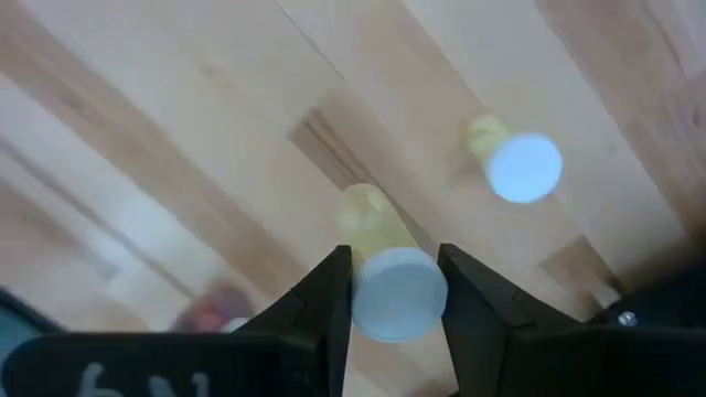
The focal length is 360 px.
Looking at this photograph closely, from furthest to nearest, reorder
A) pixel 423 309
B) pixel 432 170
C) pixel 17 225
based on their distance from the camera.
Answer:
pixel 17 225
pixel 432 170
pixel 423 309

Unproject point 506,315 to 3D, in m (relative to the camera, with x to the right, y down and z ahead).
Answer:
(0.027, 0.021, 0.064)

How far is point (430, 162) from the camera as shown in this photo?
0.659 ft

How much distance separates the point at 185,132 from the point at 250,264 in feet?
0.29

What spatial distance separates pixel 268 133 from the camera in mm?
197

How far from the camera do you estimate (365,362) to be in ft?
0.87

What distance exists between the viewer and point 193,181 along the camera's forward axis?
0.21m

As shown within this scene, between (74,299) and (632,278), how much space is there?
37.7 cm

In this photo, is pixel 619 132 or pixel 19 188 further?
pixel 19 188

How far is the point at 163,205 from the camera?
0.711 ft

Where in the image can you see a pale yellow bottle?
(388, 280)

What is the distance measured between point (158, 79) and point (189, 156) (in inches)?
1.67

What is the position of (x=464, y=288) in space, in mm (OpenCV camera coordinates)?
(24, 19, 79)

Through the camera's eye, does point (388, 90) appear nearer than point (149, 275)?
Yes

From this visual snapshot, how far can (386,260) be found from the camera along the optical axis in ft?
0.30

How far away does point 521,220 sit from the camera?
0.21 m

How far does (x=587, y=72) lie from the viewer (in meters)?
0.18
